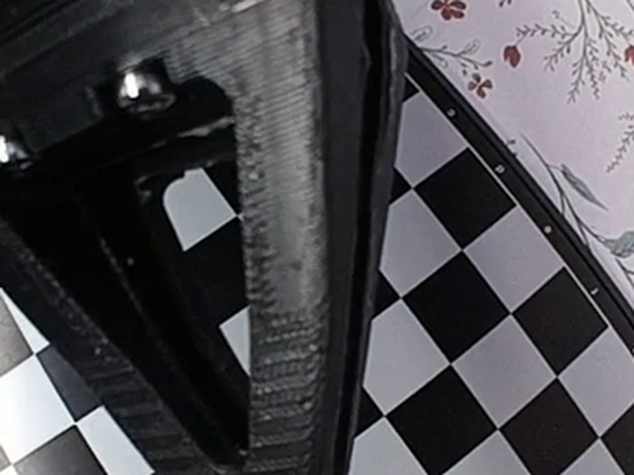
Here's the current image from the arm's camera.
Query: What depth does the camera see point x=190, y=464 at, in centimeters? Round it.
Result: 8 cm
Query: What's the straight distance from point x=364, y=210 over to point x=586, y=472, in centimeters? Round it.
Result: 20 cm
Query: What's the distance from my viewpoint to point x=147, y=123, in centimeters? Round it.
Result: 7 cm
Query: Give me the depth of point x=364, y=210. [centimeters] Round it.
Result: 9 cm
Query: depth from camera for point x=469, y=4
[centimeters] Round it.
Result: 30 cm
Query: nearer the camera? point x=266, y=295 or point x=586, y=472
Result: Point x=266, y=295
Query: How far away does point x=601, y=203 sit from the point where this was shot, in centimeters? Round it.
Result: 27 cm
